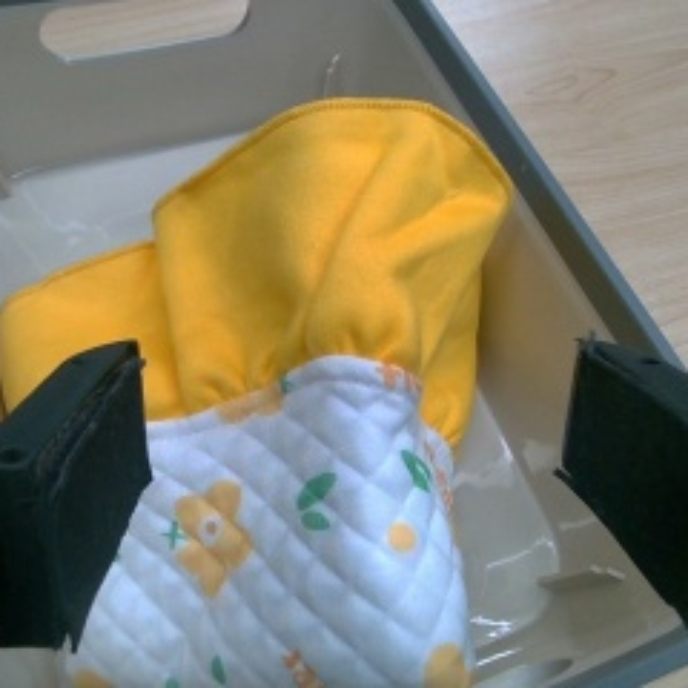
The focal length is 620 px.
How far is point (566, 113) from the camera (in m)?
0.34
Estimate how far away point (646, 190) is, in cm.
31.4
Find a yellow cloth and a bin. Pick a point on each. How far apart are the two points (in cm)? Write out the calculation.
Yellow cloth: at (311, 256), depth ≈ 16.3 cm
Bin: at (21, 141), depth ≈ 26.6 cm
Offset across the image ≈ 13.7 cm
Depth offset = 26.6 − 16.3 = 10.3 cm
Straight-line distance = √(offset across the image² + depth offset²) = √(13.7² + 10.3²) = 17.1 cm
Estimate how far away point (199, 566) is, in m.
0.17
